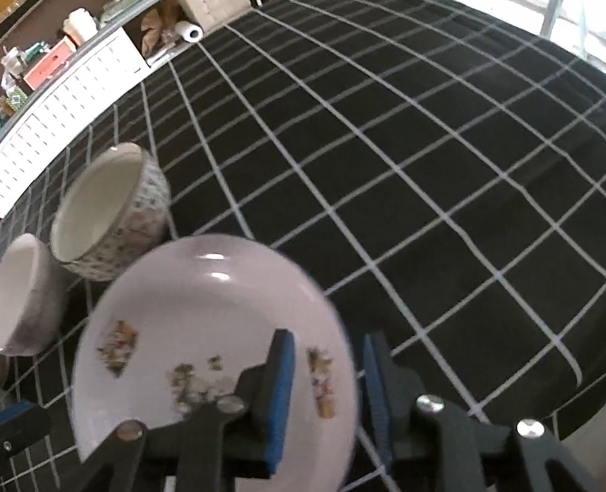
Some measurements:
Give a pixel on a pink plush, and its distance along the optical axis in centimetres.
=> pink plush not visible
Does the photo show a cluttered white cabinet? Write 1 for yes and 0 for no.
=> 1
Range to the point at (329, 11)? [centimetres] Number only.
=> 36.8
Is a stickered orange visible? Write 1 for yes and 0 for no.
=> 0
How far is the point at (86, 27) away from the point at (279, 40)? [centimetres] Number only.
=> 139.4
